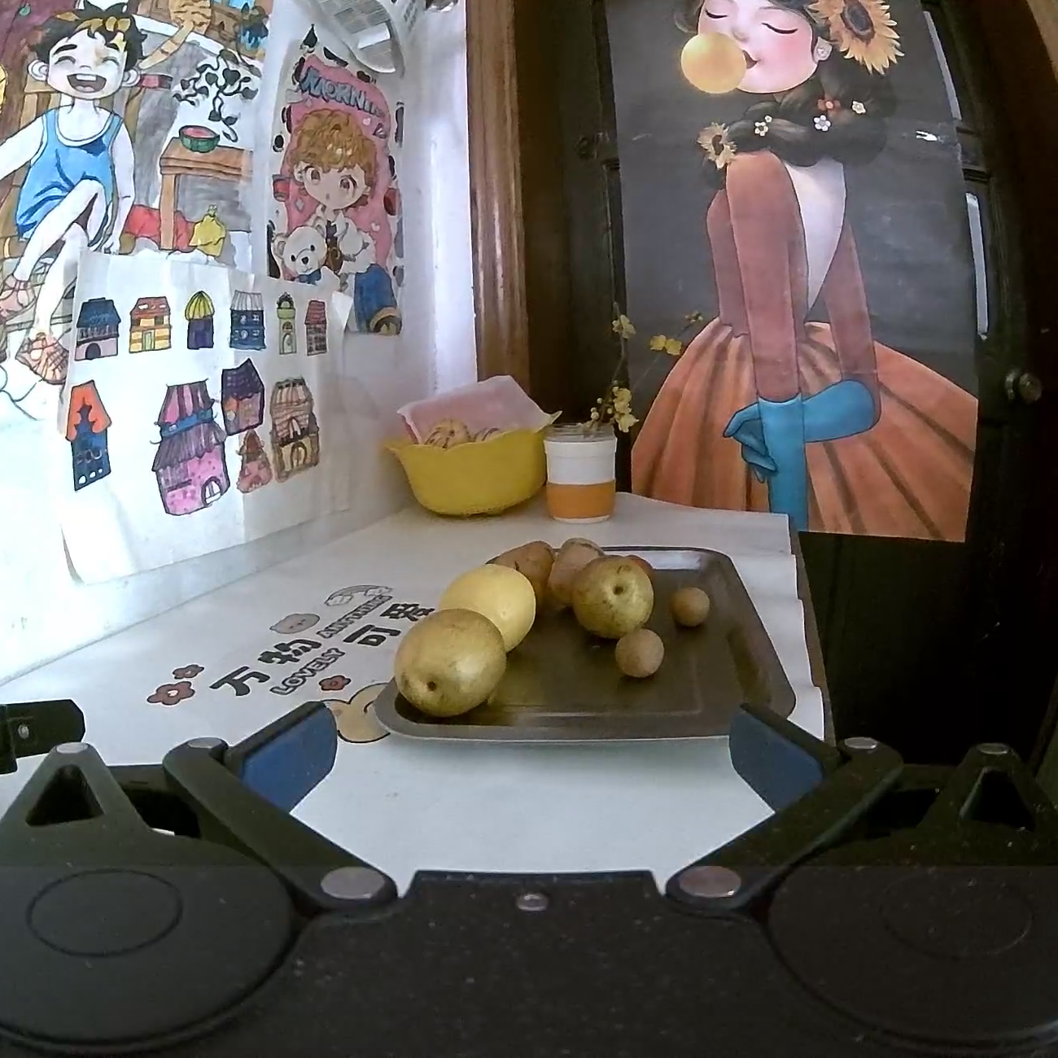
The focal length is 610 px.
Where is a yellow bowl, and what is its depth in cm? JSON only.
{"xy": [491, 475], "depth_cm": 68.7}
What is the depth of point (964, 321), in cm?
74.0
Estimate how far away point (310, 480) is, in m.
0.619
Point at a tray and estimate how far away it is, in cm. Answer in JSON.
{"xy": [564, 688], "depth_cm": 33.0}
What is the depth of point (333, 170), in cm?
58.2
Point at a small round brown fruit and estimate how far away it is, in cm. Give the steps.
Location: (640, 652)
Endpoints: (617, 666), (662, 643)
Apparent size = √((662 - 617)² + (666 - 643)²) = 51 px
True size ≈ 2.8 cm
Depth = focal length · true size / apparent size = 610 · 2.8 / 51 = 33.5 cm
